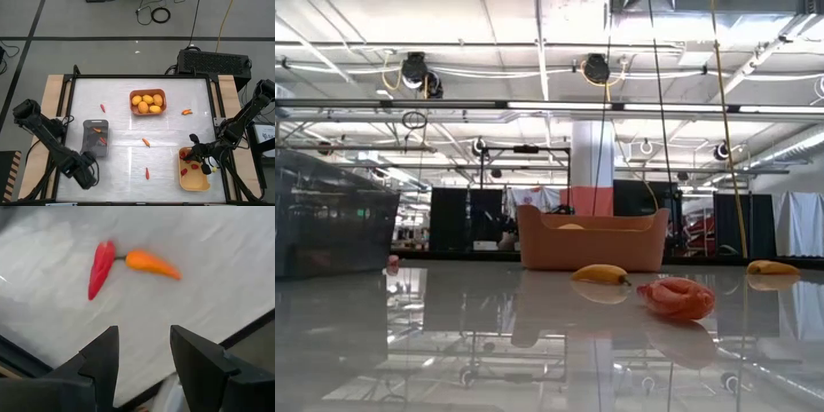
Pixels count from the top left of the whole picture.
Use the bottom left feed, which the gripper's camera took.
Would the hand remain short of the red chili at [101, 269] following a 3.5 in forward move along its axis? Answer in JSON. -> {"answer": false}
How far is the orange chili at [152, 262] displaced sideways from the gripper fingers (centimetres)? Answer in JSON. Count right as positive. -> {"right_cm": 1.3}
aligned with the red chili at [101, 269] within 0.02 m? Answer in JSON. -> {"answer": false}
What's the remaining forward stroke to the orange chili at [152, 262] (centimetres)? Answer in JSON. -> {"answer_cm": 7.0}
